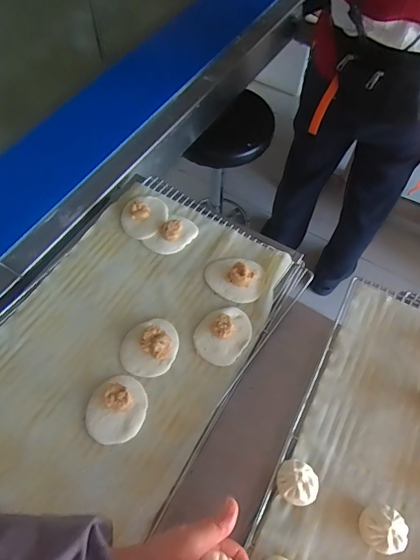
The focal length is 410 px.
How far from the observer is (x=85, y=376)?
0.661 meters

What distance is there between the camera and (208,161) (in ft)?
3.706

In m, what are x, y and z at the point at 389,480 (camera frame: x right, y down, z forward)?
(0.243, 0.272, 0.551)

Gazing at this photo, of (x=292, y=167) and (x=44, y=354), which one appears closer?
(x=44, y=354)

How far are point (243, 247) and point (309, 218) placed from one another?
2.716 ft

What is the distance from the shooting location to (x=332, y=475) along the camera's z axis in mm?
551

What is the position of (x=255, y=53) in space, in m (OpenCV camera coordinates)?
(0.121, -0.608, 1.109)

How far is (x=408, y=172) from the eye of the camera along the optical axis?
44.37 inches

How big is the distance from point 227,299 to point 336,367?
214 millimetres

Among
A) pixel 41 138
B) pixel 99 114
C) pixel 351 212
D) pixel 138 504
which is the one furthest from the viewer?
pixel 351 212

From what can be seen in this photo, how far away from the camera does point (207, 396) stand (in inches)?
25.47

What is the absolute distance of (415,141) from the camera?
0.983 metres

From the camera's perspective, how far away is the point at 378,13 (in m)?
0.774

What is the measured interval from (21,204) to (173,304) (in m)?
0.603

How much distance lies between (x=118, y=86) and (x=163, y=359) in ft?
2.820

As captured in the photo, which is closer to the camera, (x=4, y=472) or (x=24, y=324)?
(x=4, y=472)

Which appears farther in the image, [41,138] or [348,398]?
[41,138]

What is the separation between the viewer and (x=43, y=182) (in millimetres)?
1067

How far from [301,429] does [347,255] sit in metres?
0.914

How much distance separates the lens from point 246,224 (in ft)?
5.642

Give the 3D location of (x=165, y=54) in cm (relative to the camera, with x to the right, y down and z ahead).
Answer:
(-13.4, -68.1, 124.0)

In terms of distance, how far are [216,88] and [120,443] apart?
855mm

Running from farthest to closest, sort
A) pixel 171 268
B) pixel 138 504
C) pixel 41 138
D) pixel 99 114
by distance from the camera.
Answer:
pixel 99 114, pixel 41 138, pixel 171 268, pixel 138 504
